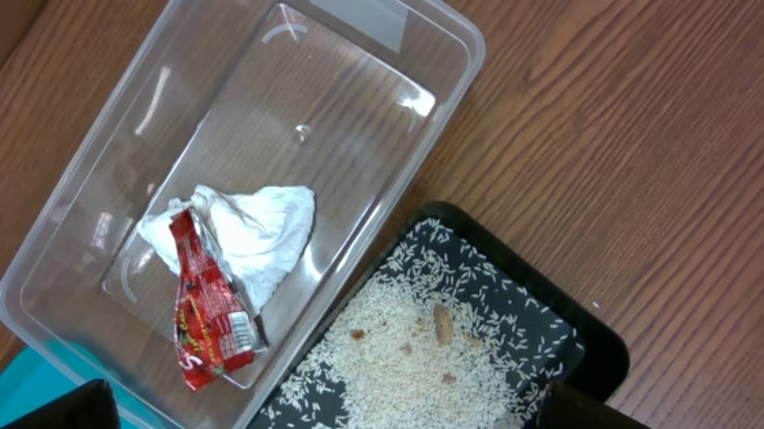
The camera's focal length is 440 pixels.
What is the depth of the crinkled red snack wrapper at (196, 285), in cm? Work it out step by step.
Actual size ≈ 12.8 cm
Edges: (174, 218), (226, 373)
Size in pixels = √((226 - 174)² + (373 - 218)²) = 163 px
Depth = focal length · actual size / size in pixels = 440 · 12.8 / 163 = 34.6 cm
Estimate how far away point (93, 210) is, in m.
0.32
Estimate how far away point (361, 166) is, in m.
0.36
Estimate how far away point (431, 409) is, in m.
0.35
